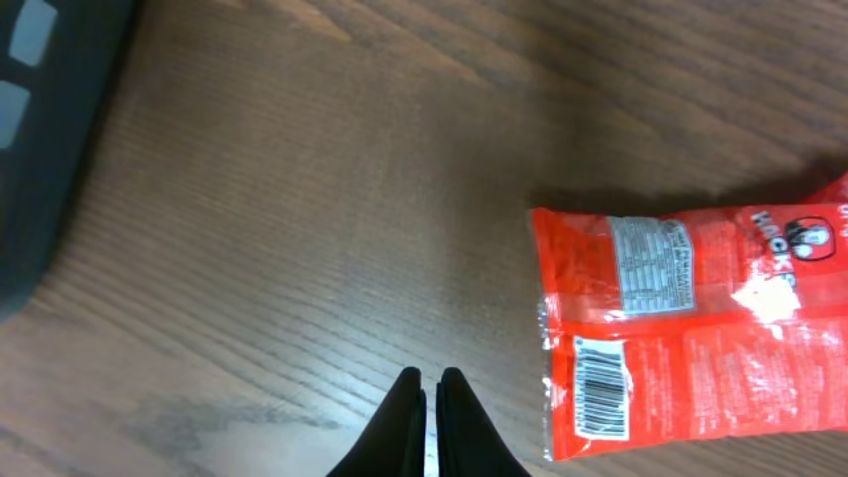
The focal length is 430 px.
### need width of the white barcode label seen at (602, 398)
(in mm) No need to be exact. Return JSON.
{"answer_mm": 20}

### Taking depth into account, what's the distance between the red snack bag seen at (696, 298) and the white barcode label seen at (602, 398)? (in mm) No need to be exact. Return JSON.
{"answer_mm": 56}

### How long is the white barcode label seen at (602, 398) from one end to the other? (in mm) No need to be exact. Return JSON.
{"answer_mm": 42}

